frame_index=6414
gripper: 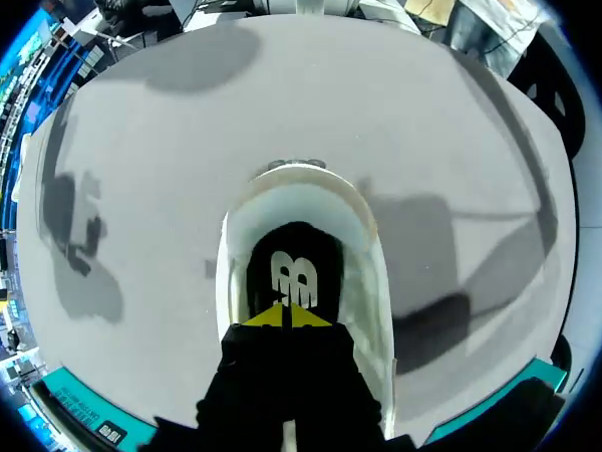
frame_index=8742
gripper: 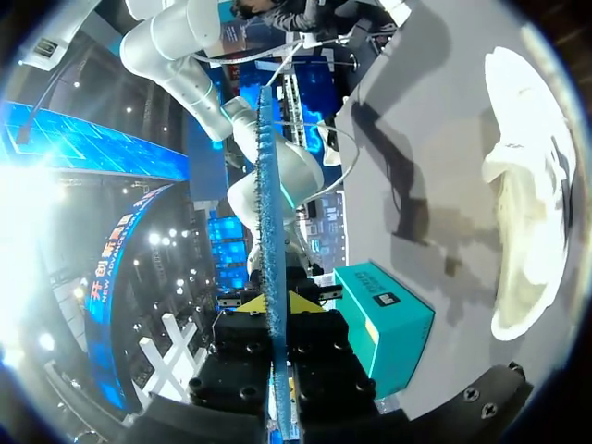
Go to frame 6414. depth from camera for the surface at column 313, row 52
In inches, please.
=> about 6.9 inches
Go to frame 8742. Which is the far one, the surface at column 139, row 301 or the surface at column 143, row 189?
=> the surface at column 143, row 189
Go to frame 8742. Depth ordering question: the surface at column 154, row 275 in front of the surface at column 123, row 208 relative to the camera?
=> no
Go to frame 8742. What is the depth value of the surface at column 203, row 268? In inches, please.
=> about 245.3 inches
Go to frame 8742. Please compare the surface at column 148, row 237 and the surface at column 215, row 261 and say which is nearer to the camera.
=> the surface at column 148, row 237
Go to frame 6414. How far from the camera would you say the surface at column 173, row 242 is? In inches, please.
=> about 6.6 inches
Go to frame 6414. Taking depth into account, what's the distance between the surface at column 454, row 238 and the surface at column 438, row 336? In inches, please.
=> about 4.1 inches
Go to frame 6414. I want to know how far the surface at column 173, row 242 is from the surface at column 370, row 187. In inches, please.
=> about 7.2 inches
